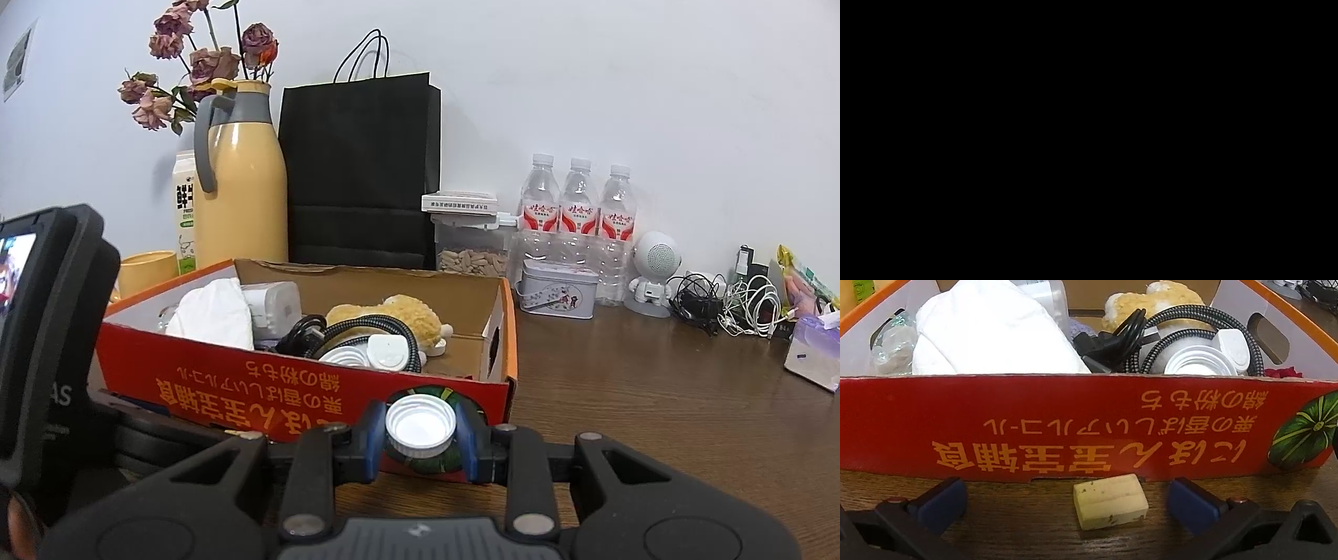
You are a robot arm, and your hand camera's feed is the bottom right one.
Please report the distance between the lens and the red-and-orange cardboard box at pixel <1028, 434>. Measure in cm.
13.3 centimeters
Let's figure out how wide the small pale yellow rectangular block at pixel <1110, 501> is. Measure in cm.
2.4 centimeters
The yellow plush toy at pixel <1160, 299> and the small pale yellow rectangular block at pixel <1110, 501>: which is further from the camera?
The yellow plush toy
